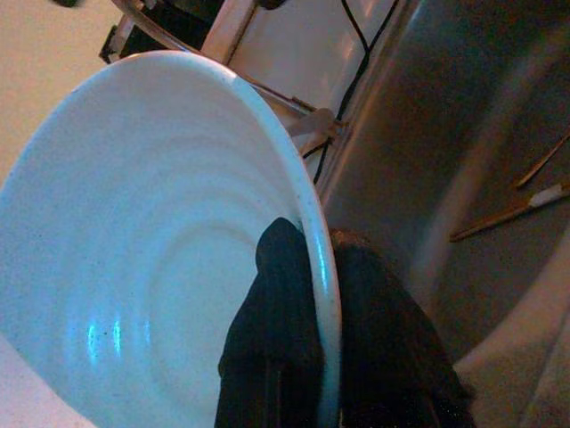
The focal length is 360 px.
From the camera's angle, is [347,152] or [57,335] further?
[347,152]

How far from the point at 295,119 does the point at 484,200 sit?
26.7 centimetres

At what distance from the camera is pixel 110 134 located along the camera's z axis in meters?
0.140

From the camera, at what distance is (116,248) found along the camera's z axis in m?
0.164

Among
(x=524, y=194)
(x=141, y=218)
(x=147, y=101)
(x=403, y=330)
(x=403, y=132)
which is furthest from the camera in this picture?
(x=403, y=132)

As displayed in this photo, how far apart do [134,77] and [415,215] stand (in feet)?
1.331

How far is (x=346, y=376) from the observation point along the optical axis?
61mm

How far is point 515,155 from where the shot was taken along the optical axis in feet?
1.344

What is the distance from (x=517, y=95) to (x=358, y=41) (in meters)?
0.237

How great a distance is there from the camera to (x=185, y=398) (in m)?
0.140

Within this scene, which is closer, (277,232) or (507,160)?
(277,232)

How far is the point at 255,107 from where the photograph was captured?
0.077 meters

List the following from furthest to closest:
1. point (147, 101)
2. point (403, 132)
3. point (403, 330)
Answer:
point (403, 132) → point (147, 101) → point (403, 330)

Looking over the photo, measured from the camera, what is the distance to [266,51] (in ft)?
1.754

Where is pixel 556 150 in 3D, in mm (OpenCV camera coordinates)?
(280, -71, 366)

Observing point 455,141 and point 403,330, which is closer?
point 403,330

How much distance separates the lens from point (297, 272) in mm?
69

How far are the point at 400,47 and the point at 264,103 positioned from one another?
44.9 cm

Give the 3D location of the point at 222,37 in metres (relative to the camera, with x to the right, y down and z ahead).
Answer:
(-0.088, -0.255, 0.504)

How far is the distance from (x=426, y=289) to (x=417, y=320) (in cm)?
40.0

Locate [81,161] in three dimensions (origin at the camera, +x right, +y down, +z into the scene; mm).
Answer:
(-84, -24, 148)

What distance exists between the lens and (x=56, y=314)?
16.2 cm

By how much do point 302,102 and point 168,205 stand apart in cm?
38.9
